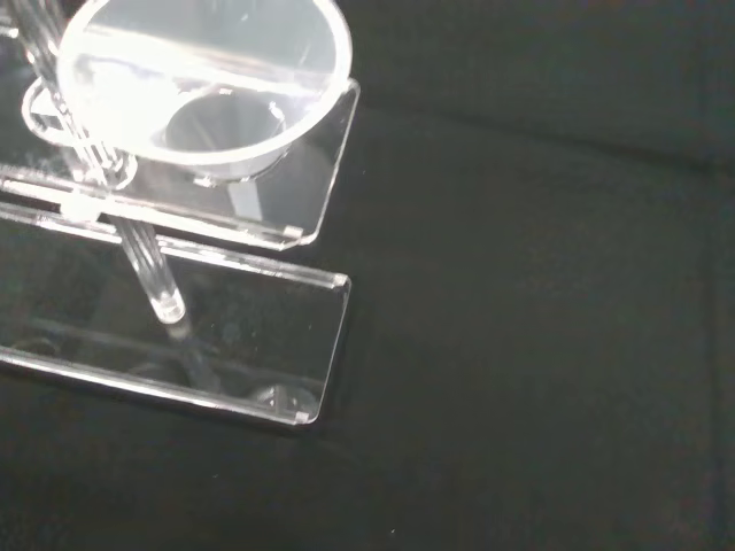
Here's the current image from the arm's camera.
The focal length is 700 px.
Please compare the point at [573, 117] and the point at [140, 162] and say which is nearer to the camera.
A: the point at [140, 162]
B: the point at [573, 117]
A
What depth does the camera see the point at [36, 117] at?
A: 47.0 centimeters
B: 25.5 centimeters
B
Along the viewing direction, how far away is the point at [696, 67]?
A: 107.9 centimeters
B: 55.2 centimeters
B
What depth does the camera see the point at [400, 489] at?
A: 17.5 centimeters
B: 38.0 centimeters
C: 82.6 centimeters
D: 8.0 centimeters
B
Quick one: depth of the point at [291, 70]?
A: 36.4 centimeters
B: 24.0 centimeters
B
